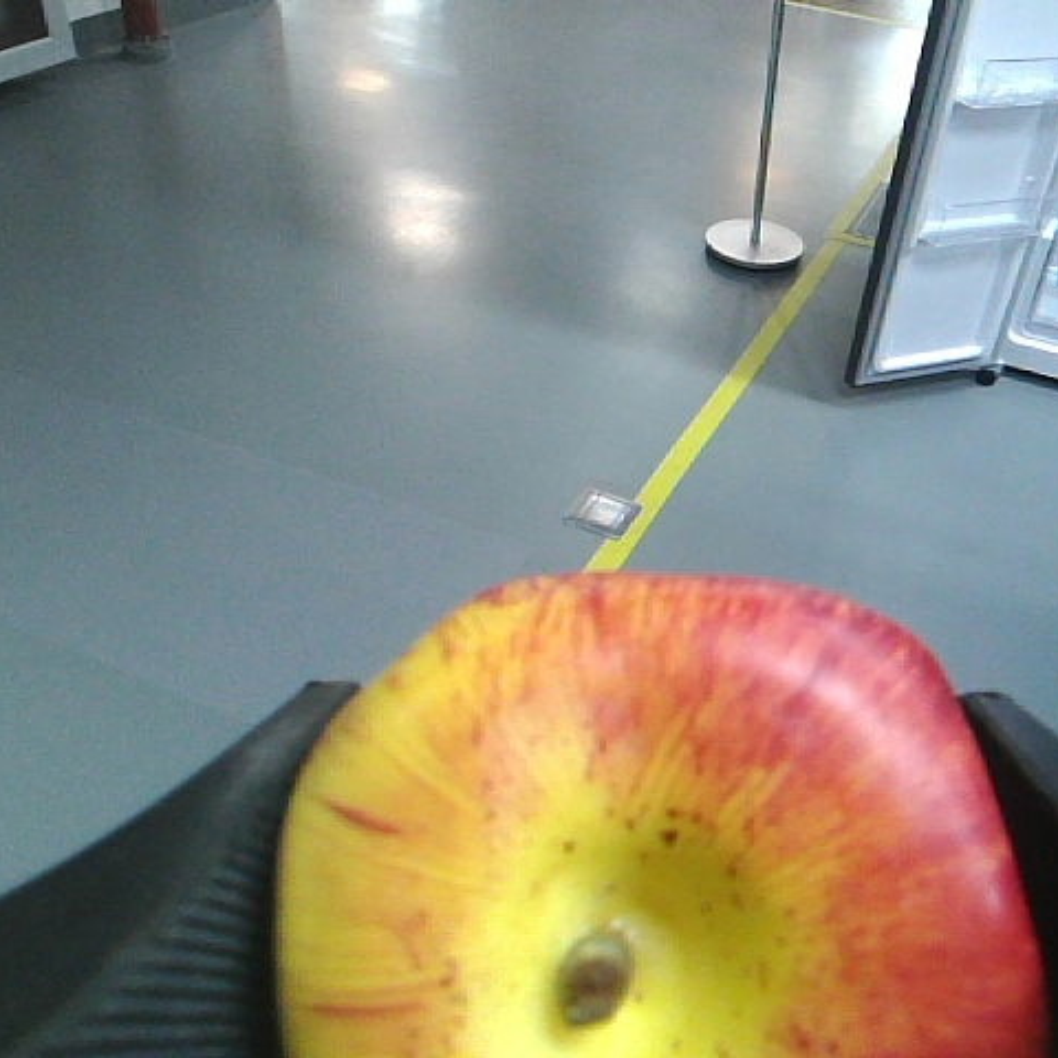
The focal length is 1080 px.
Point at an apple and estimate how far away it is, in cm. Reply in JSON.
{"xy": [638, 816], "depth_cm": 8.9}
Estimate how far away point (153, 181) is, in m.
3.017
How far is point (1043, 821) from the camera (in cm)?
9.1
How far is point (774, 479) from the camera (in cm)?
214.6
